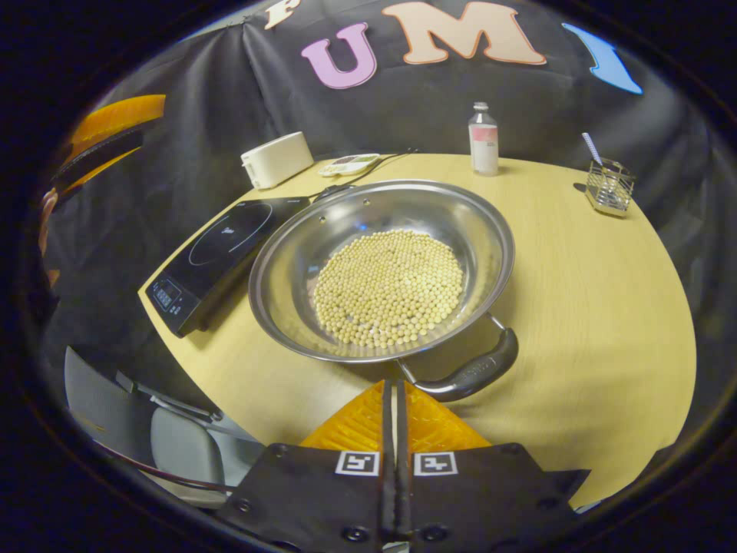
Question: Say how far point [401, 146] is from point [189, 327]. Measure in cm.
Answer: 74.7 cm or so.

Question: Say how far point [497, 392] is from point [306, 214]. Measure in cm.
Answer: 31.5 cm or so.

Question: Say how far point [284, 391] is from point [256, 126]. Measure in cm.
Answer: 91.5 cm or so.

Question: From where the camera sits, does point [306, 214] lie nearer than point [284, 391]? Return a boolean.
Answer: False

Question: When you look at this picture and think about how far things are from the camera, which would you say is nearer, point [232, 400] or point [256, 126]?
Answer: Point [232, 400] is nearer the lens.

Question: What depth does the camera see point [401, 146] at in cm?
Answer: 65.9 cm from the camera.

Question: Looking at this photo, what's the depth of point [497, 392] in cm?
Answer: It's about 16.6 cm away.

